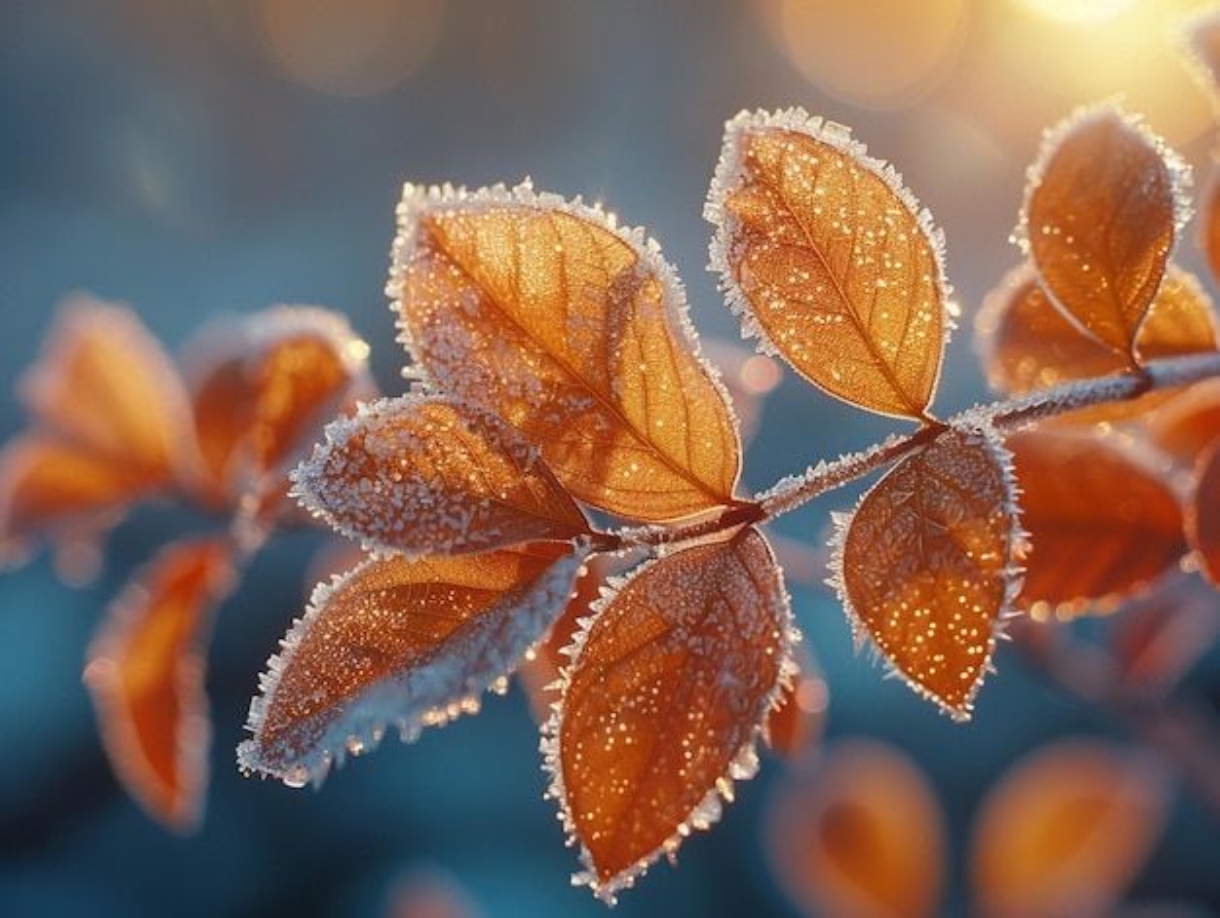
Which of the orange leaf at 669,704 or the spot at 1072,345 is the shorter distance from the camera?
the orange leaf at 669,704
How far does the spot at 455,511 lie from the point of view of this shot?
about 14 centimeters
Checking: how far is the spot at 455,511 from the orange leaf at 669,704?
about 2 centimeters
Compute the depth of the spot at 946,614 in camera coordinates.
about 14 centimeters
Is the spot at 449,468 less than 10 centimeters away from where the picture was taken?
nope
